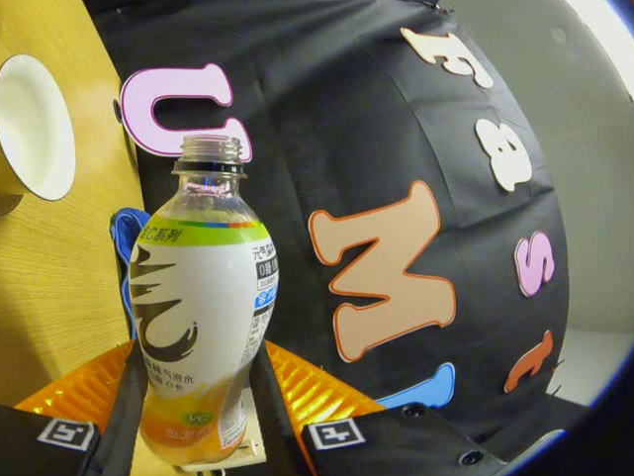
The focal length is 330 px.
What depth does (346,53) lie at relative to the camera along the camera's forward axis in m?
0.815

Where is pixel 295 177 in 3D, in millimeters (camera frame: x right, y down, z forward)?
(-46, -153, 706)

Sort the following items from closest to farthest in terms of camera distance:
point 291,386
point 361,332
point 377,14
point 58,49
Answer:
1. point 291,386
2. point 58,49
3. point 361,332
4. point 377,14

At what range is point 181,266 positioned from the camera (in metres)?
0.101

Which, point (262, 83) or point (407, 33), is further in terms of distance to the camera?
point (407, 33)

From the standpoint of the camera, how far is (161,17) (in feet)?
1.942

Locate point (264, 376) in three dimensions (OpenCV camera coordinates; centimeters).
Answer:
(-1.6, 6.3, 11.6)

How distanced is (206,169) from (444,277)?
0.718 m

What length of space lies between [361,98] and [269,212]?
0.435m

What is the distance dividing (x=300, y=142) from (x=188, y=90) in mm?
315

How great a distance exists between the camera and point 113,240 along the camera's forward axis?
369mm

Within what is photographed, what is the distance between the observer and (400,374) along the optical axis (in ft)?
2.266

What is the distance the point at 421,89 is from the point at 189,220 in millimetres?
939

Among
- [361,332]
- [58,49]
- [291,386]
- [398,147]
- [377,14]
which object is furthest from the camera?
[377,14]

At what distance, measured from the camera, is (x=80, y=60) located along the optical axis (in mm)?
332

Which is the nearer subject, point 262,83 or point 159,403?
point 159,403

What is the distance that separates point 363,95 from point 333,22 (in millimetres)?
331

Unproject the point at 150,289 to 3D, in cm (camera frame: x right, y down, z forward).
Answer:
(-5.7, 2.2, 10.1)

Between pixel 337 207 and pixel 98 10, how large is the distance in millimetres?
883

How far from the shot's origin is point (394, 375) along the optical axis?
0.688 metres

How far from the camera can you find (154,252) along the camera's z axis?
10.1cm

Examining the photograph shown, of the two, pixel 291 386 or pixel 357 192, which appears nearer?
pixel 291 386

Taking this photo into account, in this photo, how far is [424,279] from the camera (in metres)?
0.702
